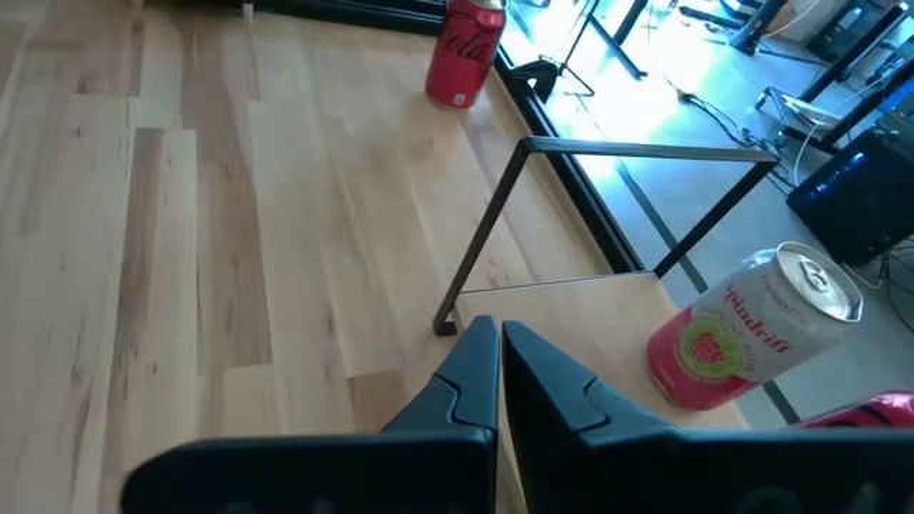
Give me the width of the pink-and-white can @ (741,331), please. Somewhere near 6.2 centimeters.
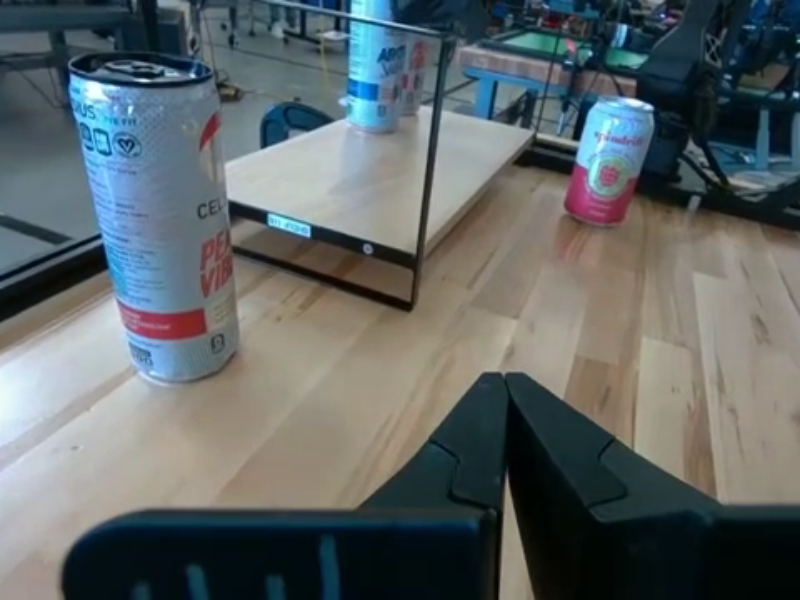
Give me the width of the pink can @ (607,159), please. Somewhere near 6.6 centimeters.
